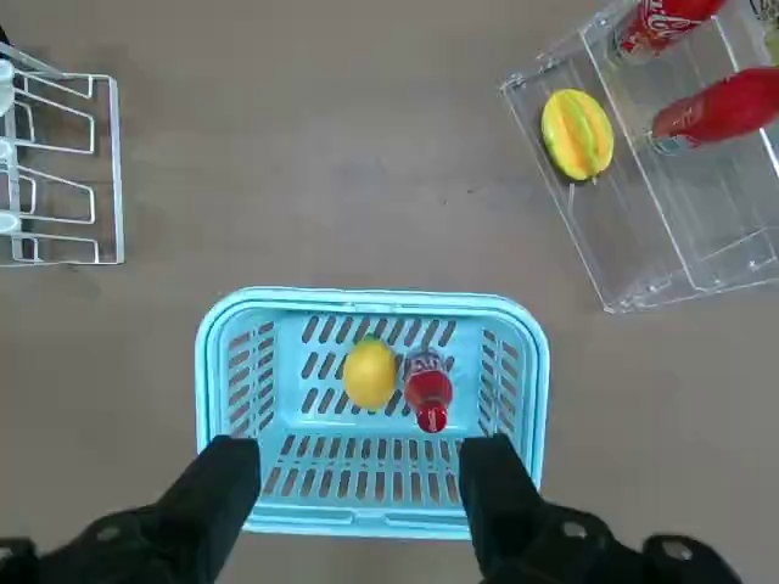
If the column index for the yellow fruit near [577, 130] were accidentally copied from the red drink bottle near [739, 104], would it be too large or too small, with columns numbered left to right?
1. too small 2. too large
2
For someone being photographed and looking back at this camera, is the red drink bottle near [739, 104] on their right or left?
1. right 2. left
2
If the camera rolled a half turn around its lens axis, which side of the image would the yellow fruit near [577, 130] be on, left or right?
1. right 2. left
2
